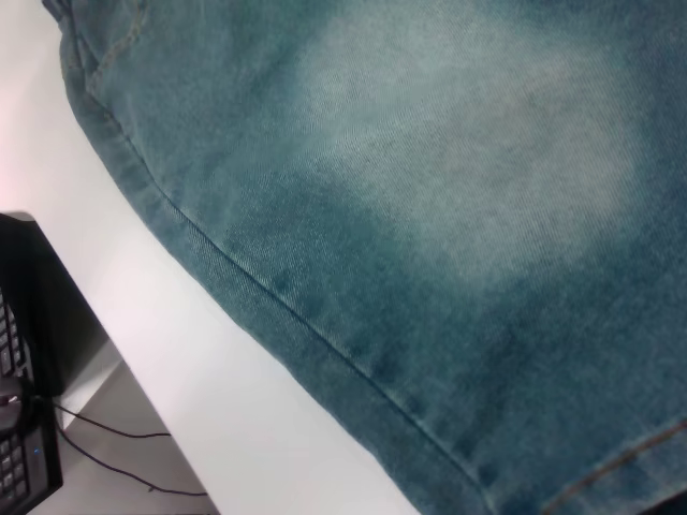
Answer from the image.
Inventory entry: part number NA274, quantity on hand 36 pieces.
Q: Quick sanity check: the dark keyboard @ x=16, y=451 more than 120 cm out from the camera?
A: No
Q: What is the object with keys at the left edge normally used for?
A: Typing on a computer
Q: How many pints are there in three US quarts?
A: There are six US pints in three US quarts.
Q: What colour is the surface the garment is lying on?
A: The surface is white.
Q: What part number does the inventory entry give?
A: The part number is NA274.
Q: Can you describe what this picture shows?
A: A faded pair of jeans or similar garment lies on a white surface, with part of a black keyboard and some thin dark cables visible at the lower left.
